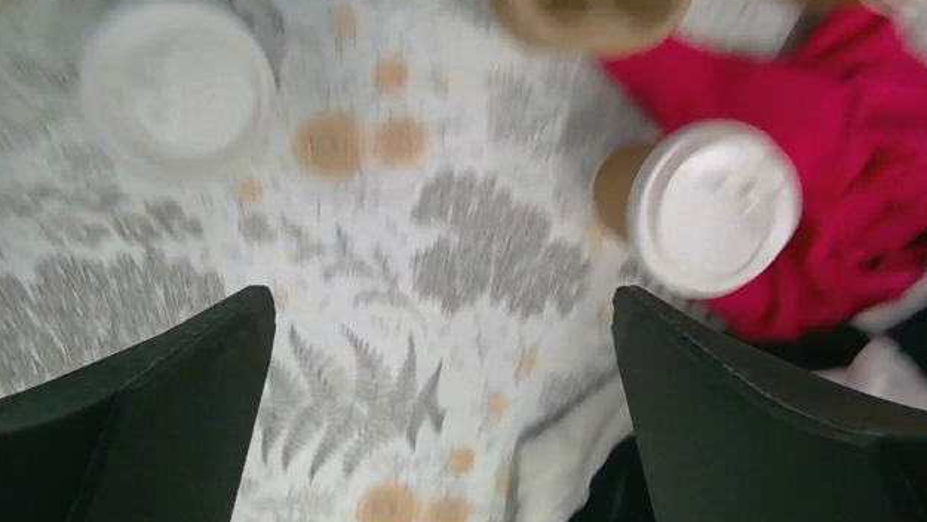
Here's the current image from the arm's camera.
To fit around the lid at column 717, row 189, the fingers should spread 0.09 meters.
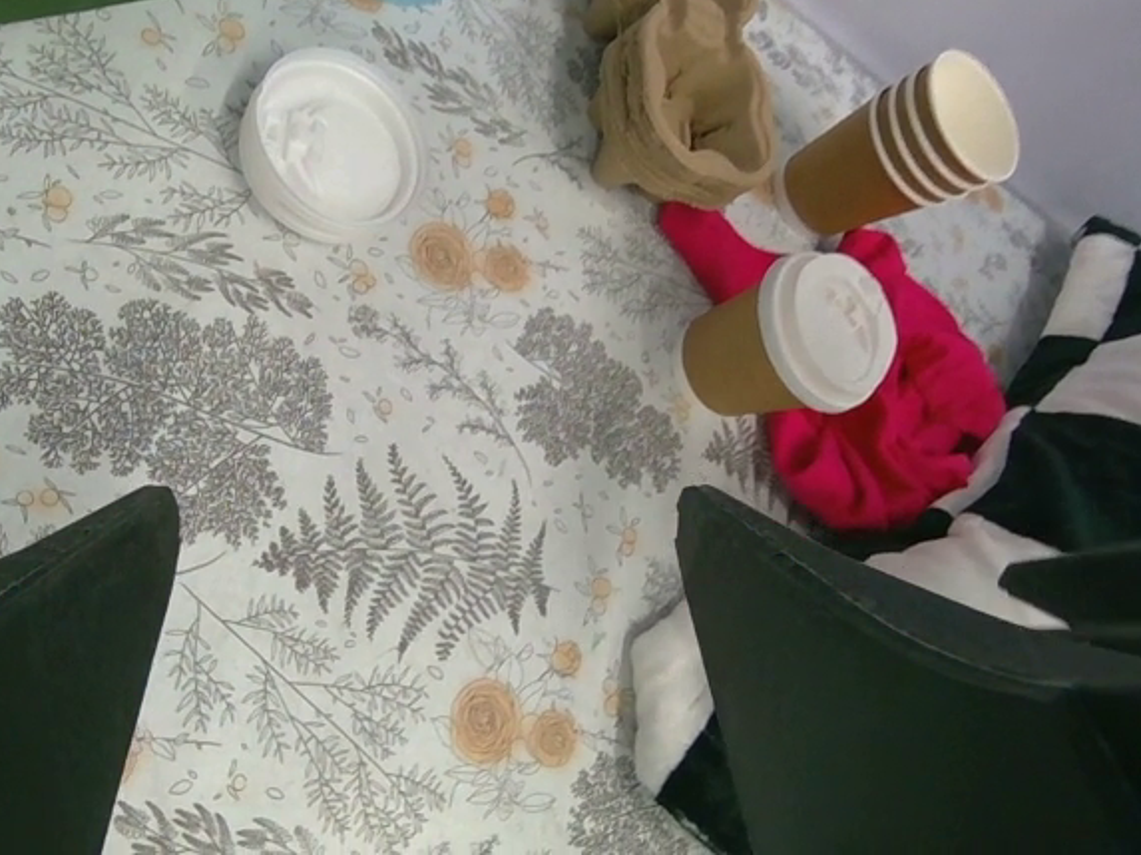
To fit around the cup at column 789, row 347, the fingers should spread 0.08 meters.
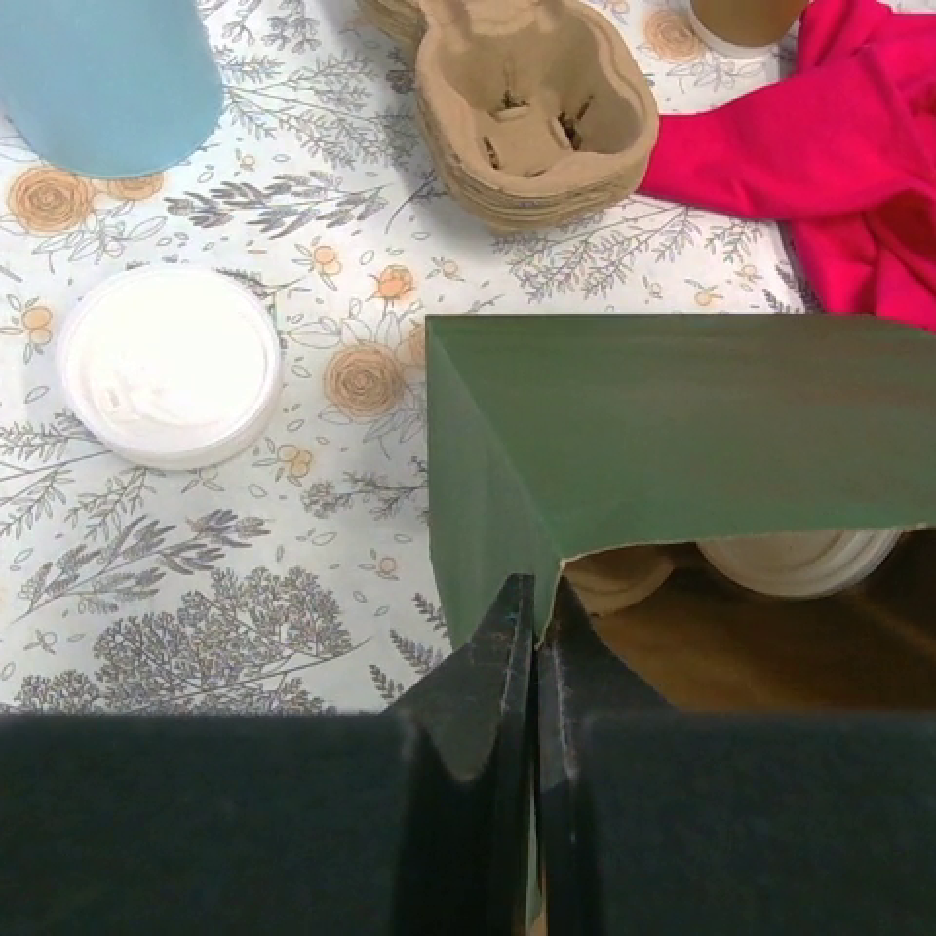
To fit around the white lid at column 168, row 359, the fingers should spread 0.09 meters.
